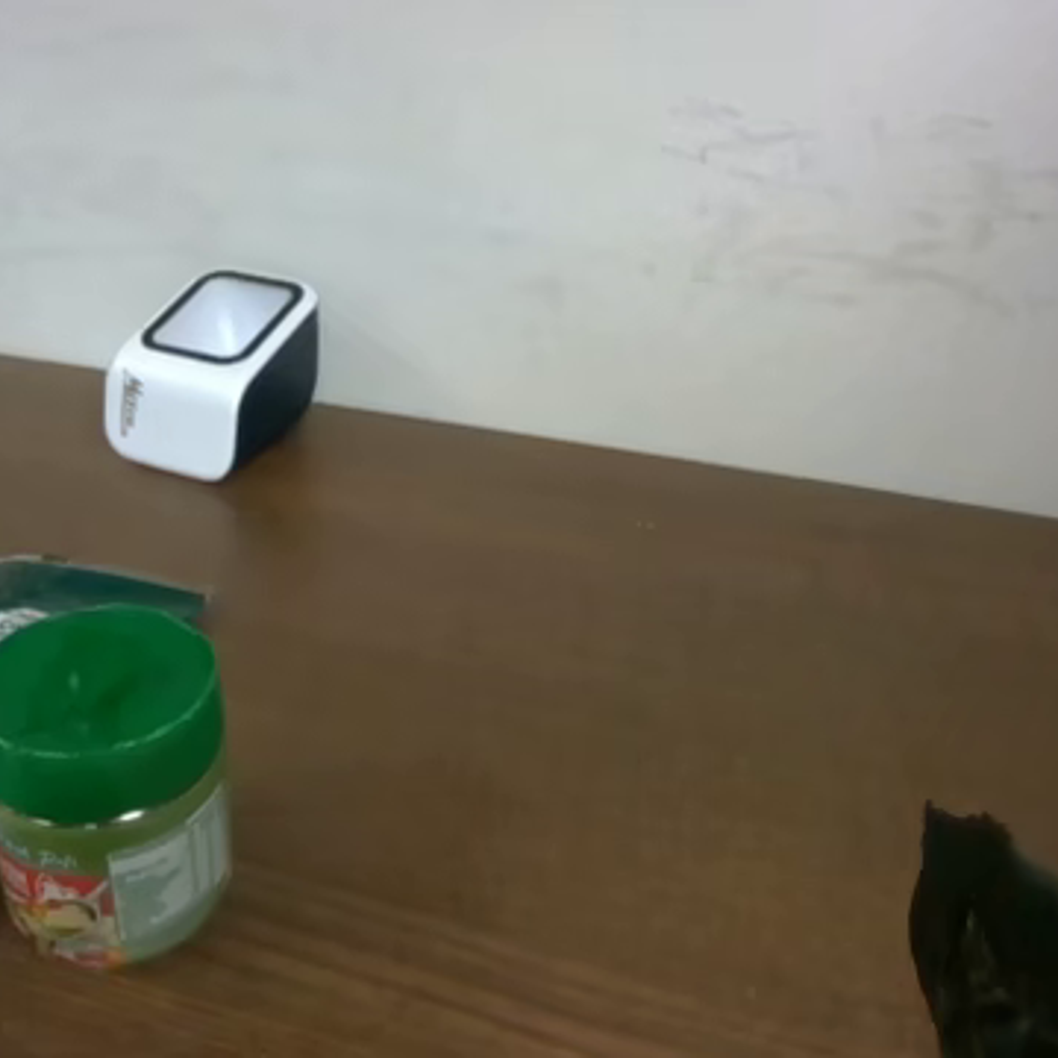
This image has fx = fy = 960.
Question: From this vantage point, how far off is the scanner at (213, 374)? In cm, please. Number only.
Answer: 53.0

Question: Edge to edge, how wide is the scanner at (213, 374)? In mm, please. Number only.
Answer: 123

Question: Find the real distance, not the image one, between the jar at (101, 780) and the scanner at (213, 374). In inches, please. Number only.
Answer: 13.0

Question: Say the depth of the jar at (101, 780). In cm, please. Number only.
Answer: 23.7

